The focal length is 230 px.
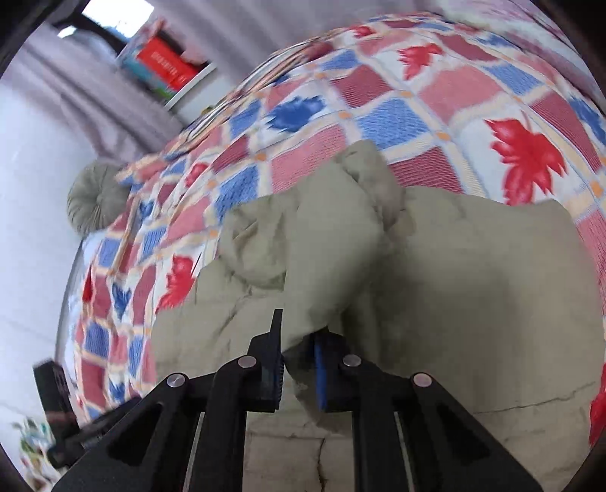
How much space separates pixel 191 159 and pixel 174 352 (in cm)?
53.1

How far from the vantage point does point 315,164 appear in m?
0.344

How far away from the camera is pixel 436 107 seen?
24.7cm

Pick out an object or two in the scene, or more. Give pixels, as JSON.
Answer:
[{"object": "round grey cushion", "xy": [95, 197]}]

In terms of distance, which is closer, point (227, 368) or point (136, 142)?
point (227, 368)

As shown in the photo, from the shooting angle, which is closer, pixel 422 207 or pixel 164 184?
pixel 422 207

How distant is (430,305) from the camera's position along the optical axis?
0.148 metres

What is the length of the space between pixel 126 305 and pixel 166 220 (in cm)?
27.1

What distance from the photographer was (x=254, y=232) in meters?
0.276

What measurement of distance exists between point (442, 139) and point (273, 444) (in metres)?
0.415

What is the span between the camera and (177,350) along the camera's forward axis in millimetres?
293

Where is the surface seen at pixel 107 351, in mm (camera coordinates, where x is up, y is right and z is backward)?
(-280, -571, -486)

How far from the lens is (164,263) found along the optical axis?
1.503 feet

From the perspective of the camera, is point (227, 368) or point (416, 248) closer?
point (227, 368)

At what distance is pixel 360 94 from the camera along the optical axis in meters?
0.339

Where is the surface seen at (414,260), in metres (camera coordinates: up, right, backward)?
(-0.002, 0.094, -0.170)

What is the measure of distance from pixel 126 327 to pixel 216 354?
424 mm

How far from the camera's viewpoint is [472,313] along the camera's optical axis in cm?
12.8
